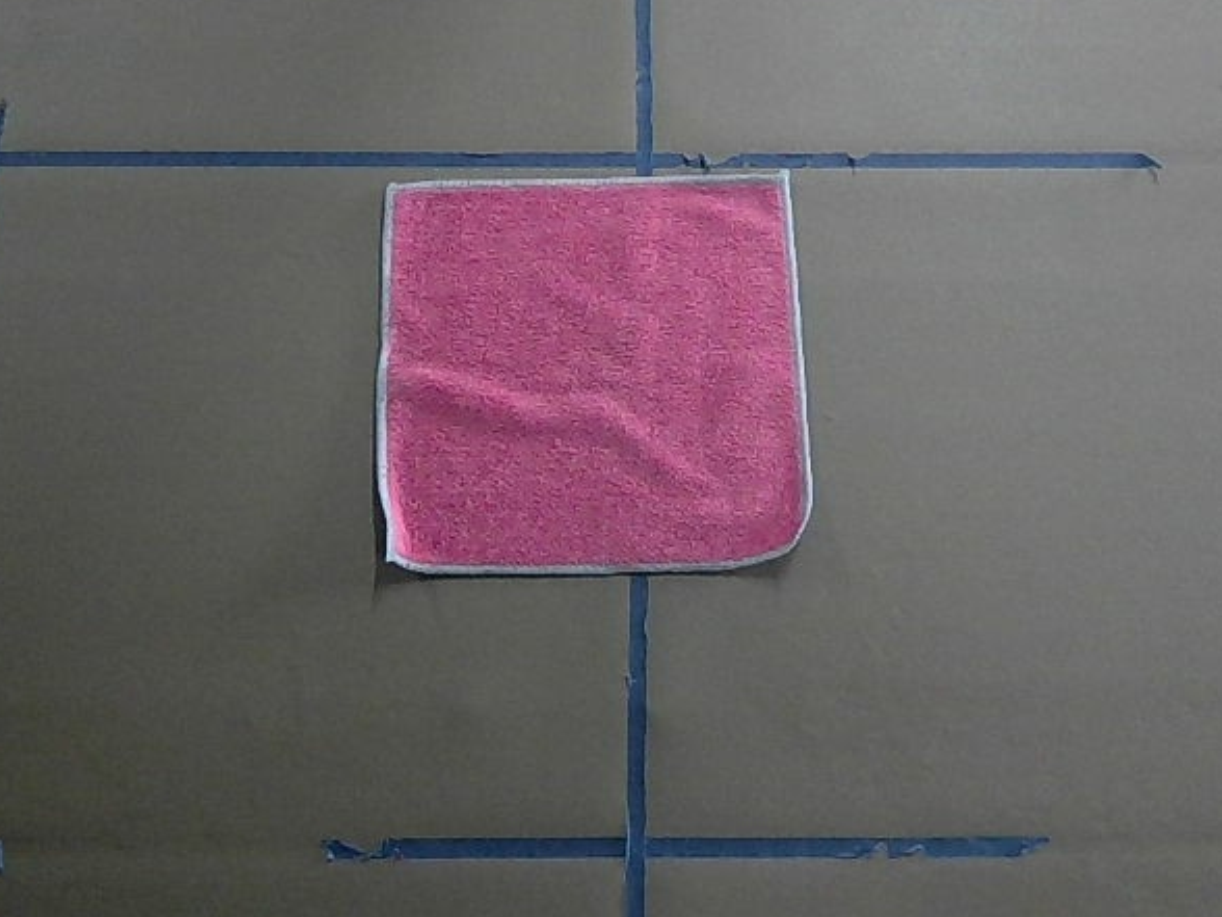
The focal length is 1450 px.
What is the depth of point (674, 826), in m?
0.759
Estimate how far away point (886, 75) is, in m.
0.927
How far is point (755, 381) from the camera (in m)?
0.844
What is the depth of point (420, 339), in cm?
85.2
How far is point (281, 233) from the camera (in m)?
0.881
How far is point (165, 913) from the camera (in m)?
0.739
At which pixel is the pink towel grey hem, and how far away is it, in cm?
(578, 375), 84.6 cm
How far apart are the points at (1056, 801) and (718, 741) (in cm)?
18.1
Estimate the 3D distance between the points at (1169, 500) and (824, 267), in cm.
23.9
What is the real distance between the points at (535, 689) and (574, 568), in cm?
6.8
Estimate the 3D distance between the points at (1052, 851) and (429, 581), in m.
0.362
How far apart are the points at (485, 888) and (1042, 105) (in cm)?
56.5
